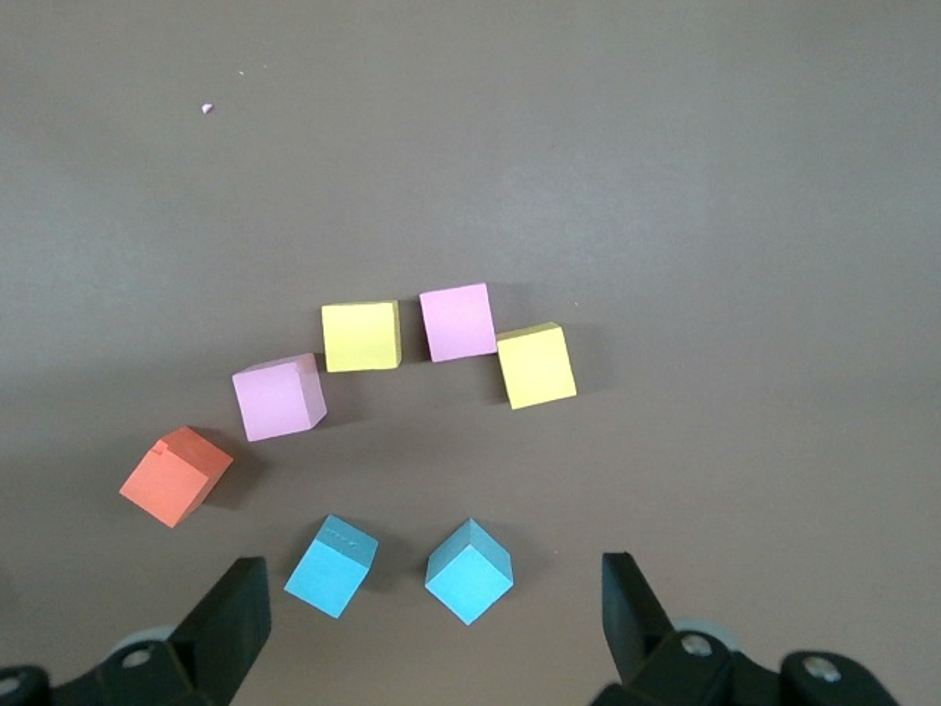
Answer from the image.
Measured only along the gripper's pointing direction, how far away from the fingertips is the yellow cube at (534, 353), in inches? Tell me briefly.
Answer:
Close to 13.5 inches.
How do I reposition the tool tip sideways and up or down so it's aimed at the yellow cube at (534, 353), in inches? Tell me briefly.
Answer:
2.7 inches right and 0.9 inches up in the tool frame.
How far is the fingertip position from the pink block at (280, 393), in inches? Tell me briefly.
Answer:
15.0 inches in a straight line.
